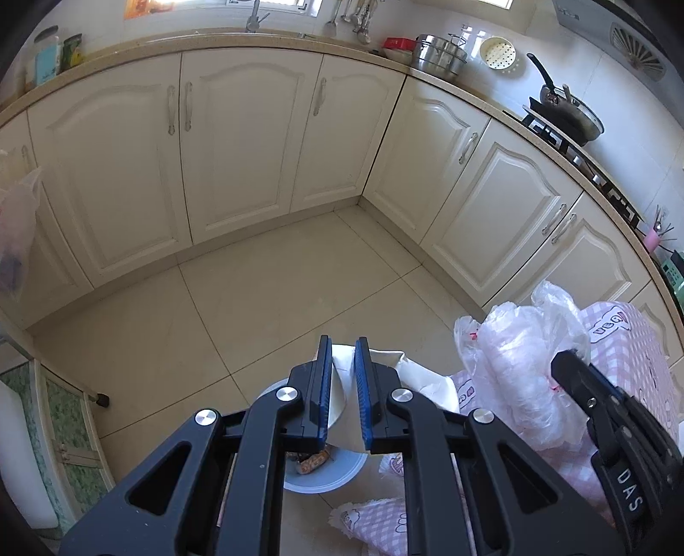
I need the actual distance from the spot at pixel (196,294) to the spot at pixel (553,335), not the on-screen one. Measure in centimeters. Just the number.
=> 95.2
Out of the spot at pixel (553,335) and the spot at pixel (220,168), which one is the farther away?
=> spot at pixel (220,168)
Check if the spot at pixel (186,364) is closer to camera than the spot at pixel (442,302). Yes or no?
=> Yes
